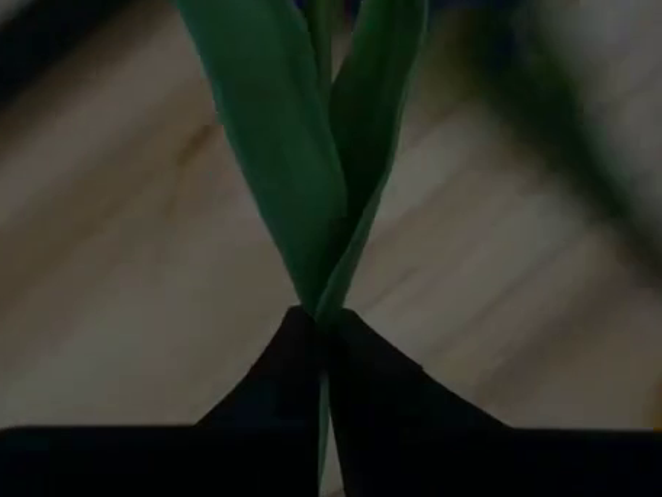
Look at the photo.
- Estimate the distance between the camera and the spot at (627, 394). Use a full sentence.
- Relative to the camera, the spot at (627, 394) sits at a depth of 0.267 metres.
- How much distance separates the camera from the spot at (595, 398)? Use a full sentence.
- The spot at (595, 398) lies at roughly 0.263 metres from the camera.
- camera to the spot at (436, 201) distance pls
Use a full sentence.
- Looking through the camera, the spot at (436, 201) is about 0.239 metres away.
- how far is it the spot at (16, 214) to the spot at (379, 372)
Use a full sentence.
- The segment joining the spot at (16, 214) and the spot at (379, 372) has a length of 0.198 metres.
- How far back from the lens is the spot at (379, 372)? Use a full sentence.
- The spot at (379, 372) has a depth from the camera of 0.074 metres.
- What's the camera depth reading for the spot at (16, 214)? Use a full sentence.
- The spot at (16, 214) has a depth from the camera of 0.199 metres.
